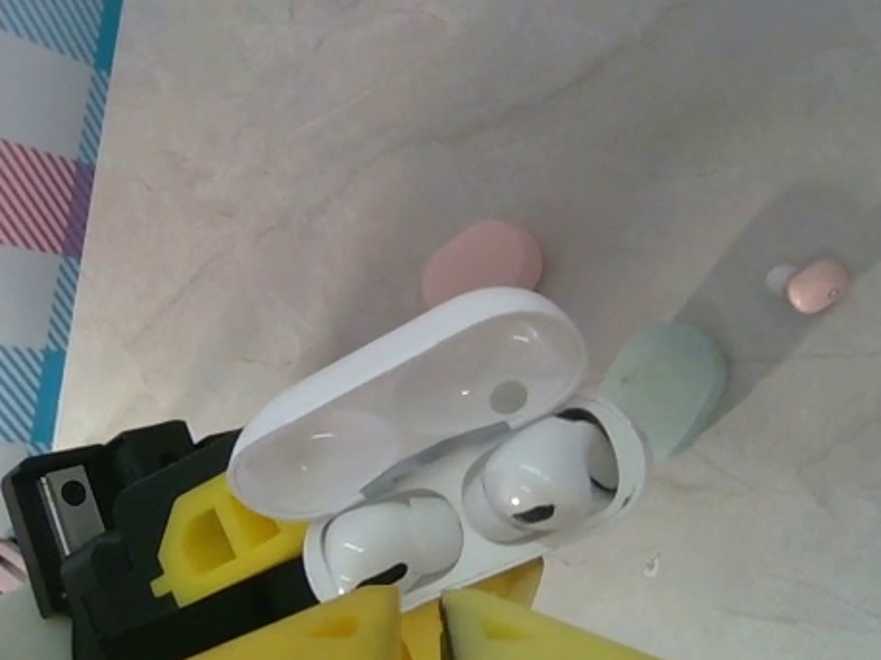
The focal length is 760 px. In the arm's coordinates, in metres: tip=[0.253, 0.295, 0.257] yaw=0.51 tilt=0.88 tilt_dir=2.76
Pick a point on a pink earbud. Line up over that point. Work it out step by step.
Pink earbud: at (812, 289)
Going straight down, the gripper lands at: (809, 523)
Offset right in the image ≈ 0.012 m
Offset up in the image ≈ 0.086 m
Image right, in the arm's axes = (cos(yaw), sin(yaw)) = (cos(0.51), sin(0.51)) = (0.873, 0.488)
Image up, in the arm's axes = (-sin(yaw), cos(yaw)) = (-0.488, 0.873)
Move = offset right × image right + offset up × image up = 0.012 × (0.873, 0.488) + 0.086 × (-0.488, 0.873) = (-0.031, 0.081) m
Goal = tip + move = (0.253, 0.295) + (-0.031, 0.081) = (0.222, 0.376) m
Distance to move = √((-0.031)² + 0.081²) = 0.087 m
Lined up to begin with (within 0.02 m)? 0.087 ≥ 0.02, so no
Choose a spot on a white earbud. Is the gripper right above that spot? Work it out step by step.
White earbud: at (399, 541)
Going straight down, the gripper lands at: (809, 523)
Offset right in the image ≈ -0.018 m
Offset up in the image ≈ 0.008 m (measured parallel to the ground, though from here the point appears below the landing spot)
Image right, in the arm's axes = (cos(yaw), sin(yaw)) = (cos(0.51), sin(0.51)) = (0.873, 0.488)
Image up, in the arm's axes = (-sin(yaw), cos(yaw)) = (-0.488, 0.873)
Move = offset right × image right + offset up × image up = -0.018 × (0.873, 0.488) + 0.008 × (-0.488, 0.873) = (-0.020, -0.002) m
Goal = tip + move = (0.253, 0.295) + (-0.020, -0.002) = (0.233, 0.293) m
Distance to move = √((-0.020)² + (-0.002)²) = 0.02010 m
Lined up (within 0.02 m)? 0.02010 ≥ 0.02, so no
